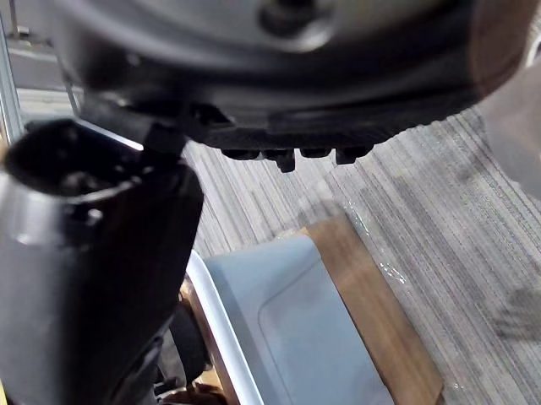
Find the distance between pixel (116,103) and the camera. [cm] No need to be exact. 5
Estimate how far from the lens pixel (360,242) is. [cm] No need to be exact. 76
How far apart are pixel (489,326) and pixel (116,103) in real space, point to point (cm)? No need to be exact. 83
